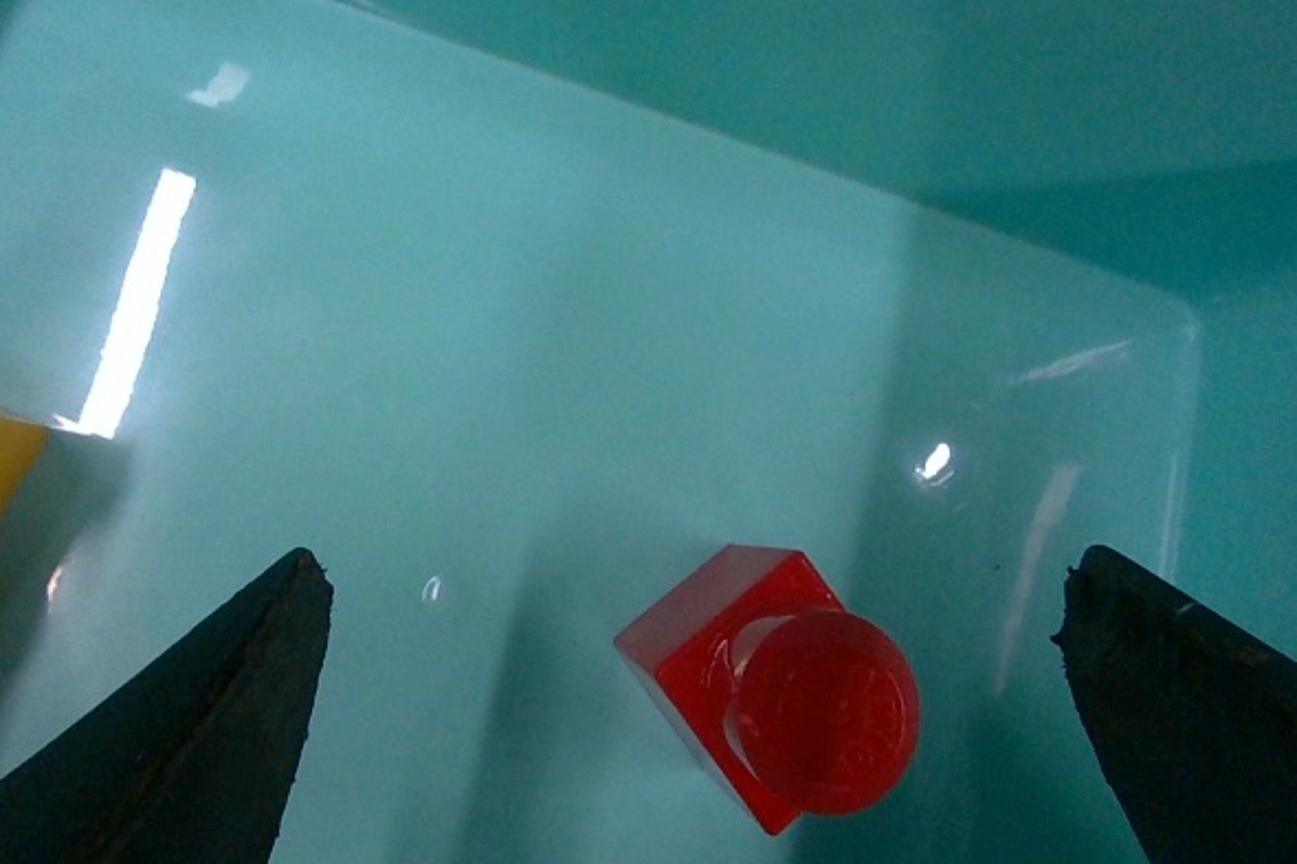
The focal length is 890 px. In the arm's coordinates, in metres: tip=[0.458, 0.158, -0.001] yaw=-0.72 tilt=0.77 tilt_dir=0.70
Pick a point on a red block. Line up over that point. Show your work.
Red block: pixel (770, 678)
Spot straight below the gripper: (598, 560)
Error right in the picture: about 0.016 m
Error up in the picture: about -0.015 m
Picture right, in the arm's axes = (cos(yaw), sin(yaw)) = (cos(-0.72), sin(-0.72)) = (0.752, -0.659)
Picture up, in the arm's axes = (-sin(yaw), cos(yaw)) = (0.659, 0.752)
Move = error right * picture right + error up * picture up = 0.016 * (0.752, -0.659) + (-0.015) * (0.659, 0.752) = (0.002, -0.022) m
Goal = tip + move = (0.458, 0.158) + (0.002, -0.022) = (0.460, 0.136) m
Distance to move = sqrt(0.002^2 + (-0.022)^2) = 0.022 m
Lined up before the move (within 0.02 m)? 0.022 >= 0.02, so no
